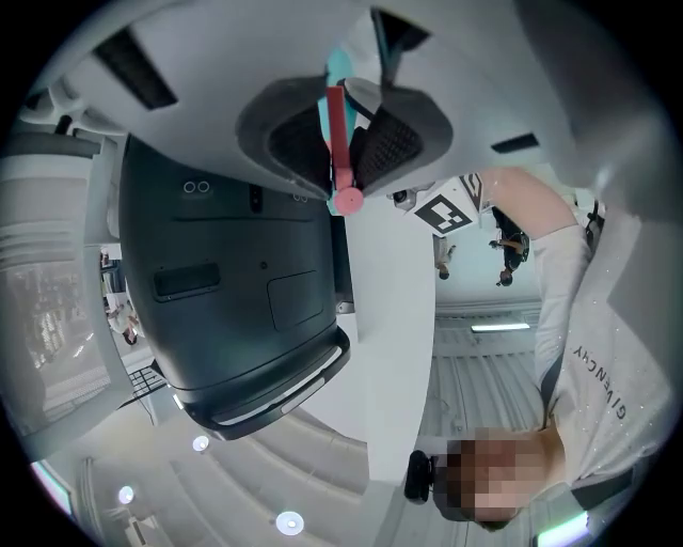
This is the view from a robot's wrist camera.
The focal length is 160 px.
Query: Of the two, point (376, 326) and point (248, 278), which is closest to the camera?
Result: point (248, 278)
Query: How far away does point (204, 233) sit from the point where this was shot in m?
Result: approx. 0.226 m
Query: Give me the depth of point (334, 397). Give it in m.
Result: approx. 1.974 m
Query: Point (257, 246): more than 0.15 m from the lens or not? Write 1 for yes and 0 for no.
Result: 1
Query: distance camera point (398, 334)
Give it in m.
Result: approx. 0.450 m
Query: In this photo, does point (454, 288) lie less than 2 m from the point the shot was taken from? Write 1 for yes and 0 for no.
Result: 0
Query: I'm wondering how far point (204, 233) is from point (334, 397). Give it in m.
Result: approx. 2.530 m
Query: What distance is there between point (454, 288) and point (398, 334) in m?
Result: approx. 3.904 m
